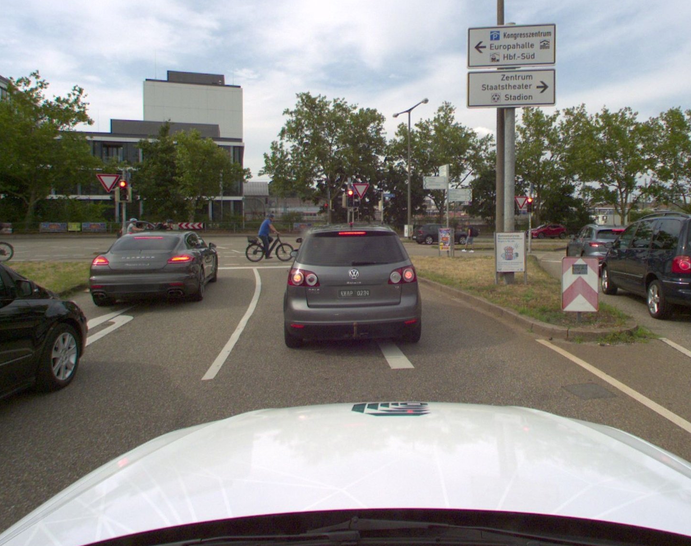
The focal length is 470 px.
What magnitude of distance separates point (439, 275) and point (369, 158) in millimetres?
32325

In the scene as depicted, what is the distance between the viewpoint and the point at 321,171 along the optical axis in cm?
4910

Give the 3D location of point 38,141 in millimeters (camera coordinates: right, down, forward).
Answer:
(-24210, -10455, 38442)

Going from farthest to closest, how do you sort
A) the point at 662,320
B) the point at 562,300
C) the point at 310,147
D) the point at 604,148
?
1. the point at 604,148
2. the point at 310,147
3. the point at 662,320
4. the point at 562,300

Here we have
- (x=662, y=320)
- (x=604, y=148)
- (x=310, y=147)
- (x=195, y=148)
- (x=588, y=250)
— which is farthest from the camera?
(x=604, y=148)

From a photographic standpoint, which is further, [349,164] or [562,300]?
[349,164]

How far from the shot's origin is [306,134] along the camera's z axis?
42674 mm

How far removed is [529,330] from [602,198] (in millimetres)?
56919

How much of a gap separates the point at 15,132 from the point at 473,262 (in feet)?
120

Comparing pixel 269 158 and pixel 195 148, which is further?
pixel 269 158

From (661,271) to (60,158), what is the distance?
42629 mm

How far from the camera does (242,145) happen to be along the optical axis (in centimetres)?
6082

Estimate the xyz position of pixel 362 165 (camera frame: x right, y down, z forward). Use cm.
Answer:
(175, -966, 4146)

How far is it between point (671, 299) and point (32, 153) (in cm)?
4120

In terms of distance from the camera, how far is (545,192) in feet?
163

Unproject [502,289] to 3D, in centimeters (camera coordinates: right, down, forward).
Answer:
(315, 32, 904)

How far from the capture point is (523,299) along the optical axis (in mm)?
7964

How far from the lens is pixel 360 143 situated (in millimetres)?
41861

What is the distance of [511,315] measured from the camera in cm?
716

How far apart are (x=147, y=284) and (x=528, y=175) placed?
47.7m

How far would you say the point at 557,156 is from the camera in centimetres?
4800

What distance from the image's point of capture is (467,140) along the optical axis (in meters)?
44.6

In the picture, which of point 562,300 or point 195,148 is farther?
point 195,148
